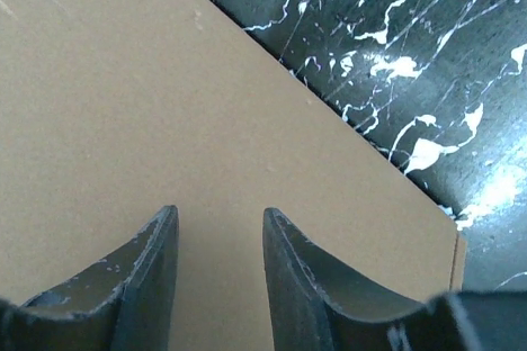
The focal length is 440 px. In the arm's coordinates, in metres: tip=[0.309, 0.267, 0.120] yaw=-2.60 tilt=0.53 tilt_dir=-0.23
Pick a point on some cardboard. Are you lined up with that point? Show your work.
Cardboard: at (55, 91)
Where the gripper would land: (228, 199)
Error right in the image ≈ -0.054 m
Error up in the image ≈ 0.038 m
Image right, in the arm's axes = (cos(yaw), sin(yaw)) = (cos(-2.60), sin(-2.60)) = (-0.857, -0.516)
Image up, in the arm's axes = (-sin(yaw), cos(yaw)) = (0.516, -0.857)
Move = error right × image right + error up × image up = -0.054 × (-0.857, -0.516) + 0.038 × (0.516, -0.857) = (0.066, -0.005) m
Target = tip + move = (0.309, 0.267) + (0.066, -0.005) = (0.375, 0.262) m
Length of the move = √(0.066² + (-0.005)²) = 0.066 m
Lined up (within 0.02 m)? 0.066 ≥ 0.02, so no
